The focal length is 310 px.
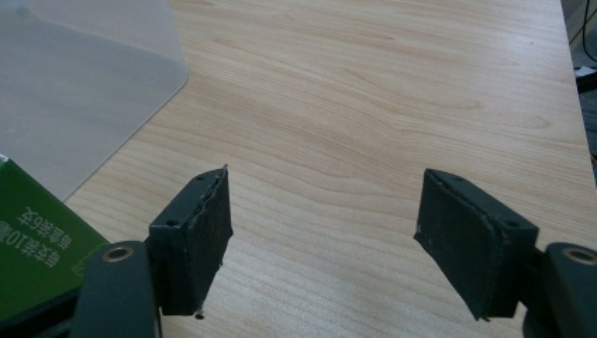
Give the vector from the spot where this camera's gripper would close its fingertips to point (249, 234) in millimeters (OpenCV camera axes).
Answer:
(-33, 27, 42)

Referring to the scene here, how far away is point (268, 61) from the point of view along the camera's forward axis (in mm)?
243

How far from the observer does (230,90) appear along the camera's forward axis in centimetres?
22.1

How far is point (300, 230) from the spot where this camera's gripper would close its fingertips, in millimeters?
50

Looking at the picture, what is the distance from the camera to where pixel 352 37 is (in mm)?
263

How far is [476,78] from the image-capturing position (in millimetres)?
227

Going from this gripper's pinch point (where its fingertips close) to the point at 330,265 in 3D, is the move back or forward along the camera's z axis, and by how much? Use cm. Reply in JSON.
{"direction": "forward", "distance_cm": 3.2}

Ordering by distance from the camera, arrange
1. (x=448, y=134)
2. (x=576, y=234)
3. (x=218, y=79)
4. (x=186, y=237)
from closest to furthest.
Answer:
1. (x=186, y=237)
2. (x=576, y=234)
3. (x=448, y=134)
4. (x=218, y=79)

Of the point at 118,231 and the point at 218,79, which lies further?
the point at 218,79

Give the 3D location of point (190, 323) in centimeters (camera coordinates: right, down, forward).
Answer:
(-4.6, 6.6, 13.0)

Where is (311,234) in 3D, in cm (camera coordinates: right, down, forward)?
(0.7, 3.3, 15.4)

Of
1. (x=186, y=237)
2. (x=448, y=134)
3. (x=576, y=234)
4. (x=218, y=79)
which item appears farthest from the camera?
(x=218, y=79)

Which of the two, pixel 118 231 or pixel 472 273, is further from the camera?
pixel 118 231

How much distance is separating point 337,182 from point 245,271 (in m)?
0.068

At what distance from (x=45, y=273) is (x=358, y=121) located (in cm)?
17.1

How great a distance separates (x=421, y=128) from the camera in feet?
0.646

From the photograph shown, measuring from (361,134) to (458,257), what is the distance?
121mm

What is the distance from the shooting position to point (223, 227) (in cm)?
9.3

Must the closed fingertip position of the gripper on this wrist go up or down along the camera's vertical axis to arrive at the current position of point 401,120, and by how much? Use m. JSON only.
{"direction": "up", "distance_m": 0.038}

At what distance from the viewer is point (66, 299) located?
0.058m

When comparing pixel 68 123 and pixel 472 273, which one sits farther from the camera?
pixel 68 123

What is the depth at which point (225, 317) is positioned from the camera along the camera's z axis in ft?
0.431

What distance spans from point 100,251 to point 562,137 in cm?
24.6

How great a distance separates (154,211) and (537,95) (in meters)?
0.263

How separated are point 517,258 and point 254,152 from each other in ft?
0.472

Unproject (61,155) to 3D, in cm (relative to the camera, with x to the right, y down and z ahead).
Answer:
(-12.6, -0.7, 16.1)

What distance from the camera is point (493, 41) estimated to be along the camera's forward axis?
25.6cm
